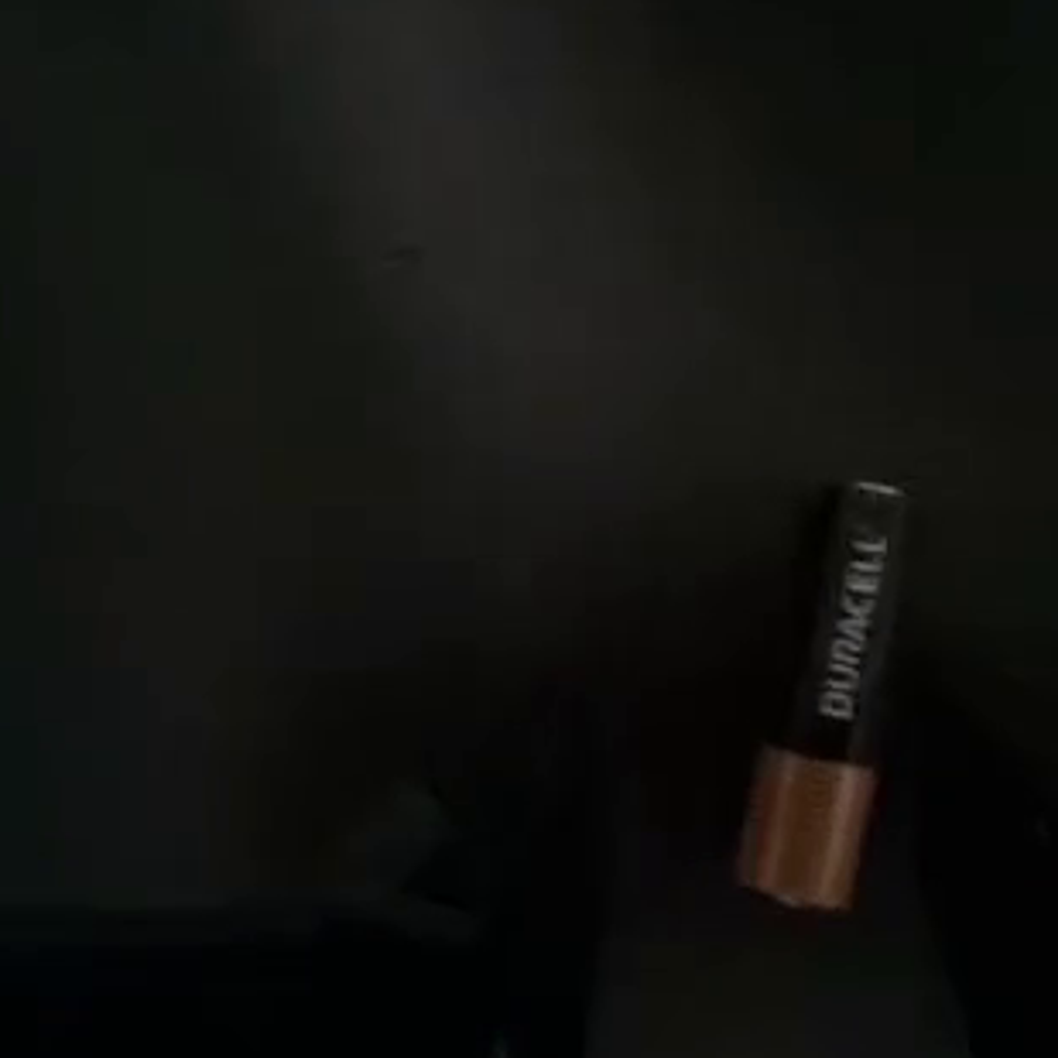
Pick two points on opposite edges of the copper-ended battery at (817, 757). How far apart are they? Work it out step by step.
Actual span ≈ 5.3 cm
Opposite edges: (793, 906), (863, 484)
Apparent span = sqrt((863 - 793)^2 + (906 - 484)^2) = 428 px
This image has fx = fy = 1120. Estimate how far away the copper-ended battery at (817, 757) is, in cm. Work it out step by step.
Distance from the camera = focal length * actual span / apparent span = 1120 * 5.3 / 428 = 13.9 cm
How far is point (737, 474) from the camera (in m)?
0.148
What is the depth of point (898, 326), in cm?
14.9
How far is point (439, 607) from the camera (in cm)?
14.9
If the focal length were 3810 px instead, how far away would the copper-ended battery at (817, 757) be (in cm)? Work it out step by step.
Distance from the camera = focal length * actual span / apparent span = 3810 * 5.3 / 428 = 47.2 cm
